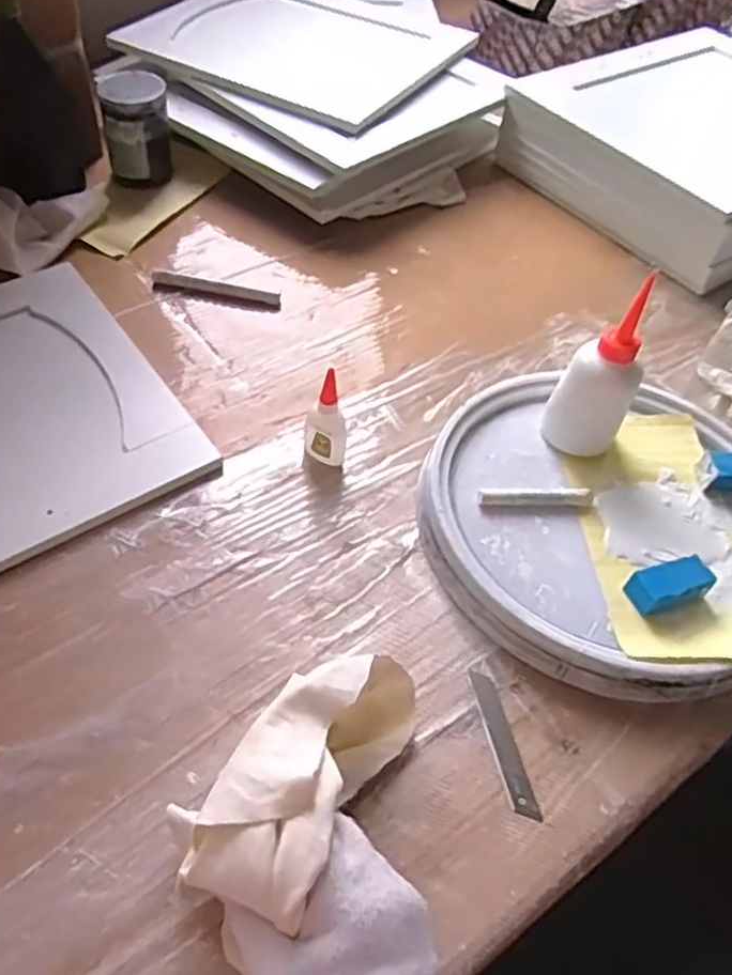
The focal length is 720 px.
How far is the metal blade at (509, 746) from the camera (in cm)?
49.4
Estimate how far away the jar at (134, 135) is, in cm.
89.8
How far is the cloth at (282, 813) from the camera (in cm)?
42.8
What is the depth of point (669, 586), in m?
0.524
